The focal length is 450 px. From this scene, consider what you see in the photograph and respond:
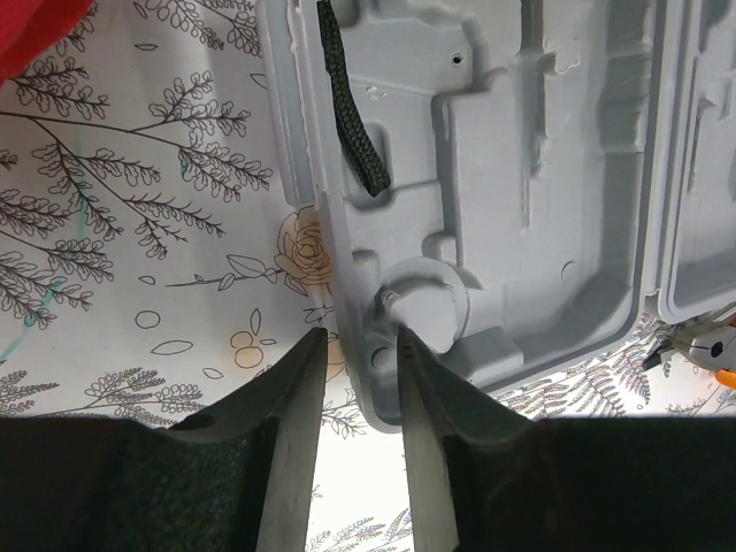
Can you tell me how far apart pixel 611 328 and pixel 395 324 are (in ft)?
0.315

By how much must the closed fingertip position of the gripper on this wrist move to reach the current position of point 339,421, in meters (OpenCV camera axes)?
(-0.007, 0.032, 0.014)

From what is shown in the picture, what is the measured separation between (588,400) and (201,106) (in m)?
0.208

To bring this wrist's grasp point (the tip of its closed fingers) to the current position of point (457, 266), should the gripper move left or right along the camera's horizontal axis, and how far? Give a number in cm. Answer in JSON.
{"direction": "right", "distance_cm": 3.2}

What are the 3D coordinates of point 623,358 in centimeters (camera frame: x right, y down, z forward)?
(12.4, 3.7, 21.7)

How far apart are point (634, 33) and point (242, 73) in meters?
0.133

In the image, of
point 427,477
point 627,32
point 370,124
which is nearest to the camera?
point 427,477

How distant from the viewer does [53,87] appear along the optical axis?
10.5cm

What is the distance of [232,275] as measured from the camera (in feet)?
0.439

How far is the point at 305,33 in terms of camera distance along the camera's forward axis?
0.097 m

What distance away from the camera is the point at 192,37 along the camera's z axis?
113mm

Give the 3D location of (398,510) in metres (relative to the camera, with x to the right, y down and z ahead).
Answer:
(0.012, 0.096, 0.187)

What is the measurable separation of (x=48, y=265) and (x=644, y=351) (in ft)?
0.816

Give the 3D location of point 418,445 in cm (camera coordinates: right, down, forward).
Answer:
(0.9, 3.2, 8.8)

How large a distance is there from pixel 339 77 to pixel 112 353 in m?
0.099

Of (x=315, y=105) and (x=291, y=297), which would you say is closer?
(x=315, y=105)

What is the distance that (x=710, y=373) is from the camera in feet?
0.825

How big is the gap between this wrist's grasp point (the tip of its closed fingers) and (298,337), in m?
0.020

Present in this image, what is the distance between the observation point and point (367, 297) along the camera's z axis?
136 mm

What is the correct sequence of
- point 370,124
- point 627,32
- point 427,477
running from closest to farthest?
point 427,477
point 370,124
point 627,32

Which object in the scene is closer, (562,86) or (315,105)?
(315,105)

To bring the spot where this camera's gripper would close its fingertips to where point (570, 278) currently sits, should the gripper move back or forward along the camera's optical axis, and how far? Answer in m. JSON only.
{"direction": "forward", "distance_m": 0.029}

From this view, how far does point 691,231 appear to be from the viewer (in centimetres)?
19.8

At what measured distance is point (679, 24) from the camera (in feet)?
0.489

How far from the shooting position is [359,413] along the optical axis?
6.52 inches

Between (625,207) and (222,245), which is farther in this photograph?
(625,207)

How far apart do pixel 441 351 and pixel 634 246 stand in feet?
0.289
